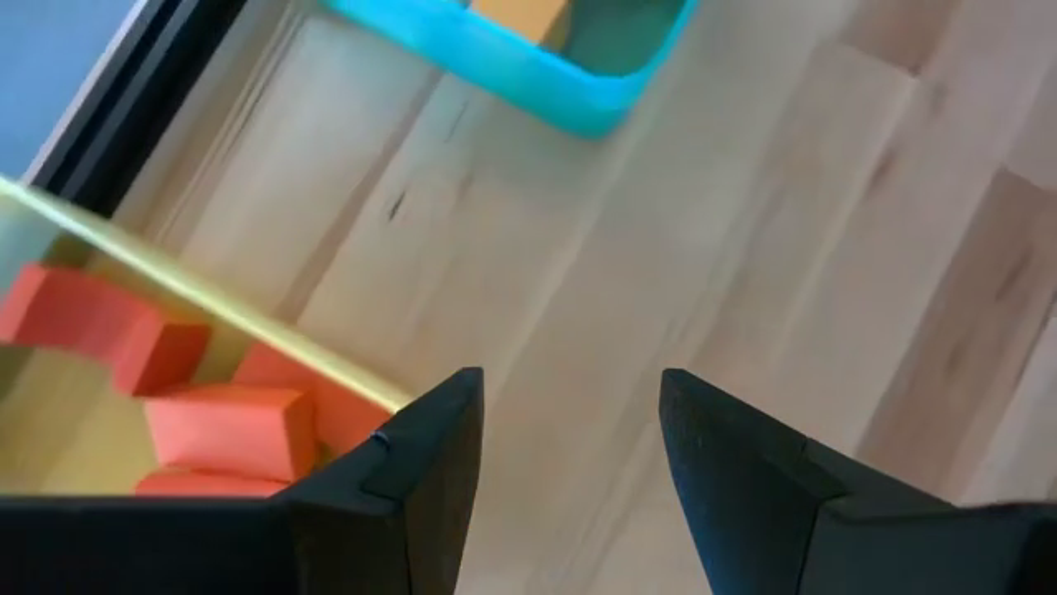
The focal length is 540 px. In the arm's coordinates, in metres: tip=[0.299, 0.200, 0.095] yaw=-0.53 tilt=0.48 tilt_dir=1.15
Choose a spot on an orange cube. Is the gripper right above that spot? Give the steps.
Orange cube: pixel (170, 481)
Going straight down, the gripper lands at: (573, 383)
Offset right in the picture ≈ -0.148 m
Offset up in the picture ≈ -0.036 m
Picture right, in the arm's axes = (cos(yaw), sin(yaw)) = (cos(-0.53), sin(-0.53)) = (0.863, -0.506)
Picture up, in the arm's axes = (-sin(yaw), cos(yaw)) = (0.506, 0.863)
Move = offset right × picture right + offset up × picture up = -0.148 × (0.863, -0.506) + (-0.036) × (0.506, 0.863) = (-0.146, 0.044) m
Goal = tip + move = (0.299, 0.200) + (-0.146, 0.044) = (0.153, 0.244) m
Length of the move = √((-0.146)² + 0.044²) = 0.152 m
Lined up (within 0.02 m)? 0.152 ≥ 0.02, so no
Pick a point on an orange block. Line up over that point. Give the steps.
Orange block: pixel (228, 428)
Going straight down, the gripper lands at: (573, 383)
Offset right in the picture ≈ -0.123 m
Offset up in the picture ≈ -0.016 m
Picture right, in the arm's axes = (cos(yaw), sin(yaw)) = (cos(-0.53), sin(-0.53)) = (0.863, -0.506)
Picture up, in the arm's axes = (-sin(yaw), cos(yaw)) = (0.506, 0.863)
Move = offset right × picture right + offset up × picture up = -0.123 × (0.863, -0.506) + (-0.016) × (0.506, 0.863) = (-0.114, 0.048) m
Goal = tip + move = (0.299, 0.200) + (-0.114, 0.048) = (0.185, 0.248) m
Length of the move = √((-0.114)² + 0.048²) = 0.124 m
Lined up already (within 0.02 m)? 0.124 ≥ 0.02, so no
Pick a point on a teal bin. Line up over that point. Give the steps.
Teal bin: pixel (582, 99)
Going straight down, the gripper lands at: (573, 383)
Offset right in the picture ≈ 0.004 m
Offset up in the picture ≈ 0.095 m
Picture right, in the arm's axes = (cos(yaw), sin(yaw)) = (cos(-0.53), sin(-0.53)) = (0.863, -0.506)
Picture up, in the arm's axes = (-sin(yaw), cos(yaw)) = (0.506, 0.863)
Move = offset right × picture right + offset up × picture up = 0.004 × (0.863, -0.506) + 0.095 × (0.506, 0.863) = (0.052, 0.080) m
Goal = tip + move = (0.299, 0.200) + (0.052, 0.080) = (0.351, 0.280) m
Length of the move = √(0.052² + 0.080²) = 0.095 m
Lined up already (within 0.02 m)? 0.095 ≥ 0.02, so no
